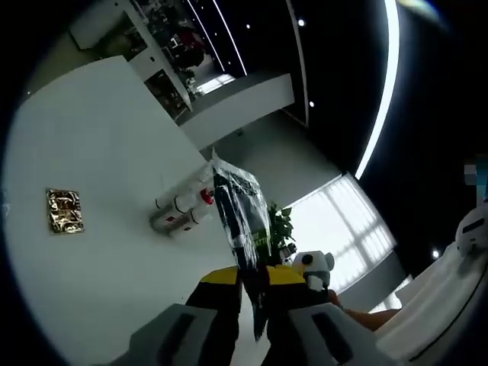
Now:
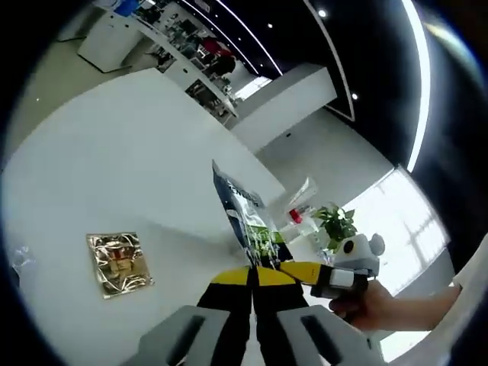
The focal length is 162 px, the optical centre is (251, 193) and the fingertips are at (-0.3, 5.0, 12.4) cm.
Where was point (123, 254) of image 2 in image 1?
[67, 206]
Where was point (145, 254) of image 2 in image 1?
[82, 209]
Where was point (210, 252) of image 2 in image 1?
[135, 221]
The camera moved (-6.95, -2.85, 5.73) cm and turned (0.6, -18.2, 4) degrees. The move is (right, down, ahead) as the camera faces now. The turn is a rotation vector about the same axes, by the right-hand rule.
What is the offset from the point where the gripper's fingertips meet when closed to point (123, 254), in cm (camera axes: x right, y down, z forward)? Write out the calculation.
In image 1: (67, 206)
Lens distortion: too large to triangulate
Depth by eye ≈ 11.8 cm
Right of the camera ≈ -13.1 cm
Down from the camera ≈ 6.3 cm
From the fingertips = (right, down, depth) − fingertips = (-13.1, 6.3, 11.8) − (-0.3, 5.0, 12.4) = (-12.8, 1.3, -0.6) cm
Would the fingertips close on that exact spot? no
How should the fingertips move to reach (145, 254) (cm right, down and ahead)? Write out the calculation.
In image 1: (82, 209)
Lens distortion: significant, but it mostly cancels in the depth
Without the rotation = (82, 209) rotated by (-0.6, 18.2, -4) degrees = (166, 215)
Disparity in y = 215 − 254 = -39 px
Pixels from centre = 215 − 193 = 22 px
Depth = (focal length × move down − pixels from centre × move ahead) / disparity = (162 × (-2.85) − 22 × 5.73) / (-39) = (-461.7 − 126.06) / (-39) = -587.76 / (-39) = 15.1 cm
Right of the camera ≈ -12.6 cm
Down from the camera ≈ 7.2 cm
From the fingertips = (right, down, depth) − fingertips = (-12.6, 7.2, 15.1) − (-0.3, 5.0, 12.4) = (-12.3, 2.2, 2.7) cm
Would the fingertips close on that exact spot? no
